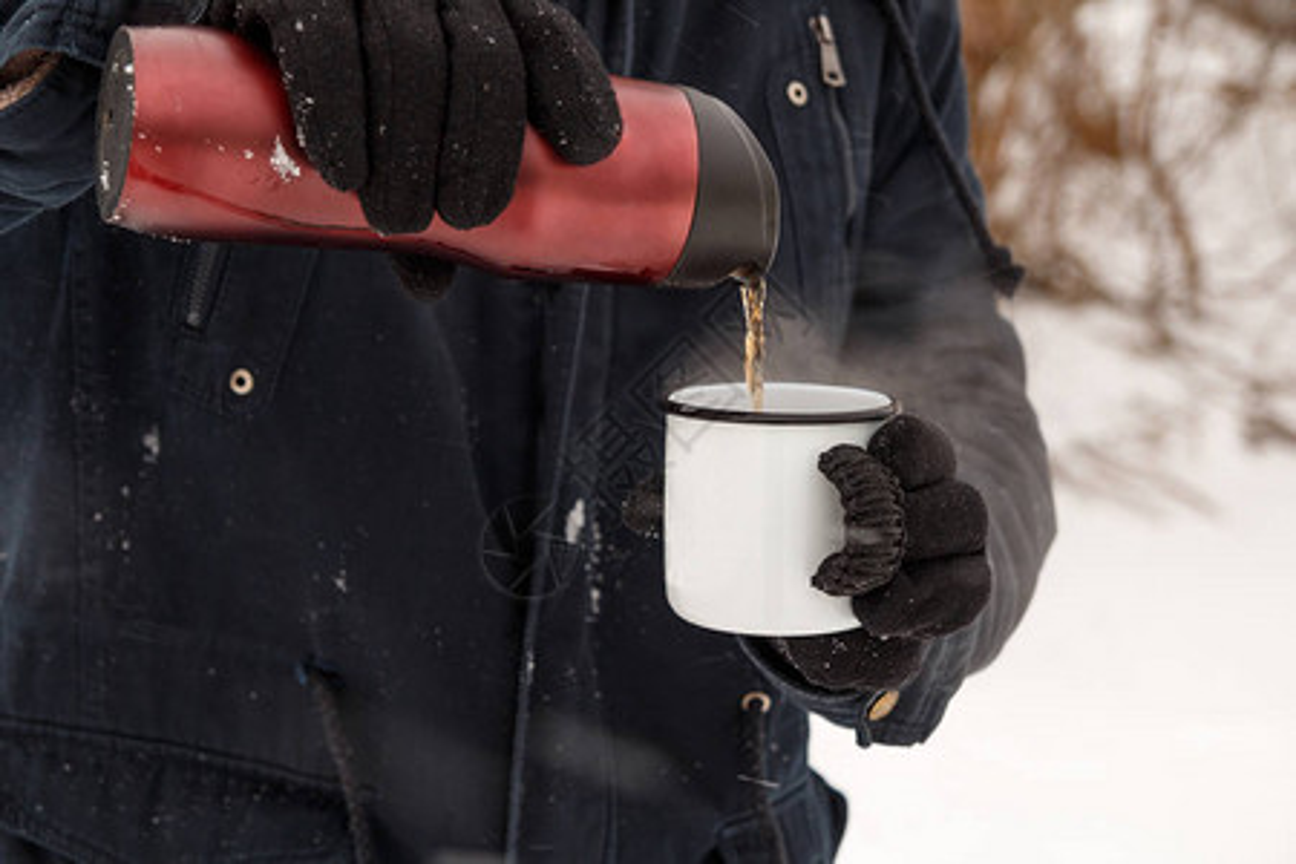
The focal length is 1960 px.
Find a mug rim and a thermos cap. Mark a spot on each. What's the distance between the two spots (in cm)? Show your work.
Mug rim: pixel (779, 416), depth: about 71.5 cm
Thermos cap: pixel (727, 200), depth: about 70.2 cm
Gap across the image: about 8.0 cm
Depth gap = 71.5 - 70.2 = 1.3 cm
Straight-line distance = sqrt(gap across the image^2 + depth gap^2) = sqrt(8.0^2 + 1.3^2) = 8.1 cm
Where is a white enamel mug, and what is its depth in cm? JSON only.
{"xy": [758, 505], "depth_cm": 72.6}
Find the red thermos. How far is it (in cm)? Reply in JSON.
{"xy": [554, 217], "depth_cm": 68.5}
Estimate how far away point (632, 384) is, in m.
0.929
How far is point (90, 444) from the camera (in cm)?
86.3
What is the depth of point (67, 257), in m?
0.844
